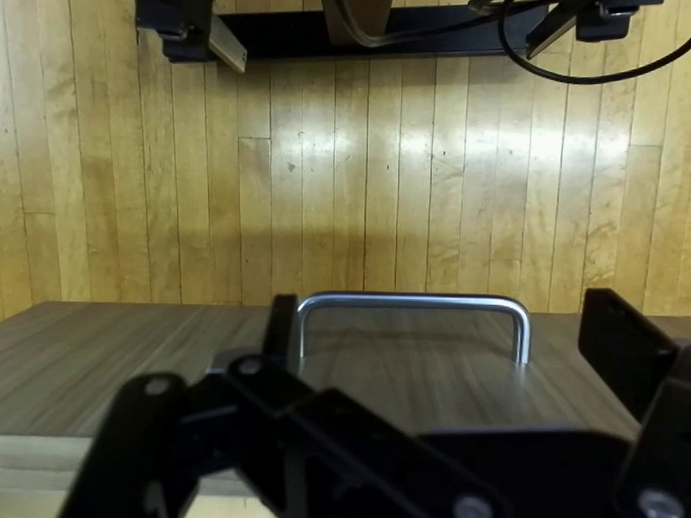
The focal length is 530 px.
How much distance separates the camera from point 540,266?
98.9 cm

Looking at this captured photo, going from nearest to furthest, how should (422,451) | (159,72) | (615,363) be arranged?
(422,451), (615,363), (159,72)

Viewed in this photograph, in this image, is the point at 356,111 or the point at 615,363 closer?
the point at 615,363

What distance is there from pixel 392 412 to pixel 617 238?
3.036 feet

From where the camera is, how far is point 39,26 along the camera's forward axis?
0.93m

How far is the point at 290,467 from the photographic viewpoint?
0.10 m

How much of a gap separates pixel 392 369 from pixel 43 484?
133 mm

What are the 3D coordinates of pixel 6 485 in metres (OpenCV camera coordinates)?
(-0.109, 0.073, 0.169)

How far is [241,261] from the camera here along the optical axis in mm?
995

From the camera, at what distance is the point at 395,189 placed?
96.8cm

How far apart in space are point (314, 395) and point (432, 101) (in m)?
0.91

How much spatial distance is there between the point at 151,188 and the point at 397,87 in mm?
485

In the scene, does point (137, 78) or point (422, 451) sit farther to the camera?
point (137, 78)

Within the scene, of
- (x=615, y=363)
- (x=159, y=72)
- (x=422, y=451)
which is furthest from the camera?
(x=159, y=72)

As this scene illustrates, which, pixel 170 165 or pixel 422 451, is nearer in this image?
pixel 422 451

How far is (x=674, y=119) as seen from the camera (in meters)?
0.93

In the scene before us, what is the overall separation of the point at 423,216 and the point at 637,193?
0.38 m

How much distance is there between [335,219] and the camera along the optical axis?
98.0 cm

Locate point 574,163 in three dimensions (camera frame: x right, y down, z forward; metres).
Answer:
(0.410, -0.171, 0.951)

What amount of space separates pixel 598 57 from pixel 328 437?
1012 millimetres

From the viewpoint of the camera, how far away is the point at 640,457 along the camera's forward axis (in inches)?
3.13

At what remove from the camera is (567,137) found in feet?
3.09

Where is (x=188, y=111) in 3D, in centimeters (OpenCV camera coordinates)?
(-28.2, -26.7, 94.9)
